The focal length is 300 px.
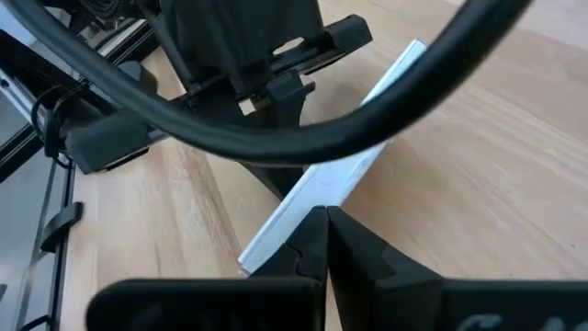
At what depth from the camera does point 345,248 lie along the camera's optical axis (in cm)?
7.5

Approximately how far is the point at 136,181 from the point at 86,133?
196mm

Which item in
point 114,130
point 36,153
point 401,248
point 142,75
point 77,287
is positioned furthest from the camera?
point 36,153

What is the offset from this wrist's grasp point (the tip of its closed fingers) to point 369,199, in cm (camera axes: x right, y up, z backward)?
(3.5, -0.2, -7.3)

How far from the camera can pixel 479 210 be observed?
5.98 inches

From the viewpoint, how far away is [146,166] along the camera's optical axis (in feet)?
1.047

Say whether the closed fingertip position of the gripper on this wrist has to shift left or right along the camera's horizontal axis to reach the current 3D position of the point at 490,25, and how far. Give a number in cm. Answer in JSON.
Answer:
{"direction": "right", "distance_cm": 1.7}

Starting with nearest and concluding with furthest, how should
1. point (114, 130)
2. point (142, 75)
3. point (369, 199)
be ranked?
point (114, 130), point (369, 199), point (142, 75)

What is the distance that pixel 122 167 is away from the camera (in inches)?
13.48

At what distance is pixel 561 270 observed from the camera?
126 mm

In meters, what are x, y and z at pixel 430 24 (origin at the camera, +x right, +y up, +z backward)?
(0.104, 0.109, -0.227)

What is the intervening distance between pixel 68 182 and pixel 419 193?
0.431 meters

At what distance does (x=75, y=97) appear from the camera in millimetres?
388

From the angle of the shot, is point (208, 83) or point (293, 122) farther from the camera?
point (293, 122)

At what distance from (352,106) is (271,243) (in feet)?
0.482

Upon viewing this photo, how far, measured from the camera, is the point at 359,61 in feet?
0.802

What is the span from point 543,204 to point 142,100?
0.566ft

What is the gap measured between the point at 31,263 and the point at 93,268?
125 mm

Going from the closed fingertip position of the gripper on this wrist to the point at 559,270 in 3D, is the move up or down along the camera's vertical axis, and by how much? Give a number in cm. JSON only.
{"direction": "down", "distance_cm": 2.6}

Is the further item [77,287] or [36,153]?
[36,153]

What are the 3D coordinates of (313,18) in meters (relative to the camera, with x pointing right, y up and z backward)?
(0.008, 0.060, -0.122)

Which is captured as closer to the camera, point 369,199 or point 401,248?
point 401,248

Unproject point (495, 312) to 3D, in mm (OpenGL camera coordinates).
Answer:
(24, -18, -36)

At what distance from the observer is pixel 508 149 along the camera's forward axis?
159 millimetres

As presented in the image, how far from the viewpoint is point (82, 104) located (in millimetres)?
393

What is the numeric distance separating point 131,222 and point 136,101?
25.8 cm

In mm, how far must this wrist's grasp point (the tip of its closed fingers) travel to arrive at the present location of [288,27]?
75
